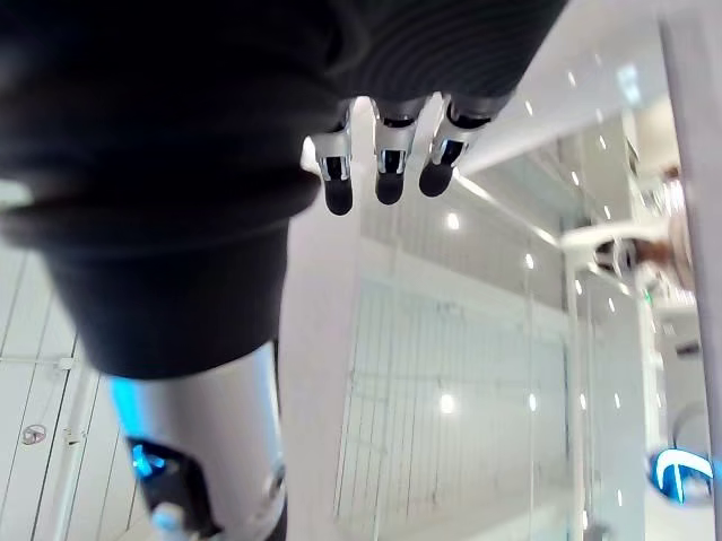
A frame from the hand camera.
is the camera less than 46 millimetres away from the spot at pixel <131, 455>
Answer: nope
How far into the scene is the spot at pixel <240, 369>, counting from the camera?
Answer: The spot at pixel <240, 369> sits about 79 millimetres away.
Give me the depth of the spot at pixel <93, 322>.
Answer: Close to 67 millimetres.
What depth does the camera see the spot at pixel <140, 293> at?
Answer: It's about 67 millimetres away.
